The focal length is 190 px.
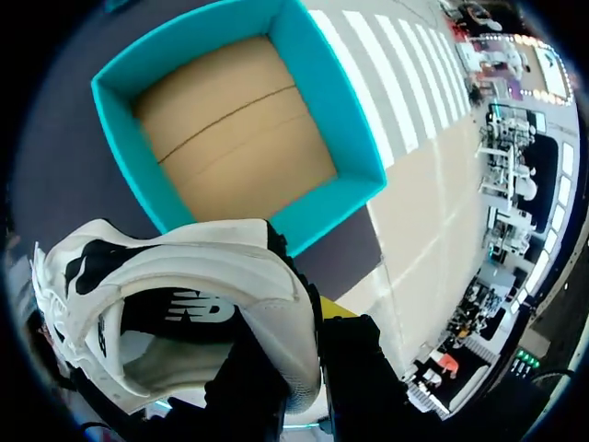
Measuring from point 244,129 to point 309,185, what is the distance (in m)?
0.167

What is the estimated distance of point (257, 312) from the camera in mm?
69

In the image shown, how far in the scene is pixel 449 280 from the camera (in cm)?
308.4

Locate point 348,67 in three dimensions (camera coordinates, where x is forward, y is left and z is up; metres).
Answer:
(0.345, -0.099, 0.385)

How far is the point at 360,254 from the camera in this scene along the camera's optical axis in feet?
1.686

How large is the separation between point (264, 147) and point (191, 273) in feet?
0.976

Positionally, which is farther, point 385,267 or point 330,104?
point 385,267

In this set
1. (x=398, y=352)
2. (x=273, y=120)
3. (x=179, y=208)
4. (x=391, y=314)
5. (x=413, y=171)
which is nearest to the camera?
(x=179, y=208)

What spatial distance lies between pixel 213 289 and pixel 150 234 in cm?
32.7

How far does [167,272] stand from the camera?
0.069m

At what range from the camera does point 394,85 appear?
0.410 meters

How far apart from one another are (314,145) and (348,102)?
13.3 cm

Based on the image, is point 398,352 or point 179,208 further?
point 398,352

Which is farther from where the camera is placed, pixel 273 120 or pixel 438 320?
pixel 438 320

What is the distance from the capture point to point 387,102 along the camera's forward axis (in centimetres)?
42.0

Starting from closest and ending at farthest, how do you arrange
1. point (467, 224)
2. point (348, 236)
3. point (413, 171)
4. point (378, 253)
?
1. point (348, 236)
2. point (378, 253)
3. point (413, 171)
4. point (467, 224)

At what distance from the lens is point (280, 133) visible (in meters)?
0.323

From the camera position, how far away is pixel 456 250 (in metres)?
2.789

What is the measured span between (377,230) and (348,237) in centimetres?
126.0

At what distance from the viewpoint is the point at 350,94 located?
0.714 ft

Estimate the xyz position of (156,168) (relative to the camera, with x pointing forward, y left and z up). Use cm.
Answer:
(23.3, 24.3, 9.5)

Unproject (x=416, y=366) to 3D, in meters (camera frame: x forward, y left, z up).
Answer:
(4.382, -3.590, -4.580)

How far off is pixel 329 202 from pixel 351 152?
3.73 inches
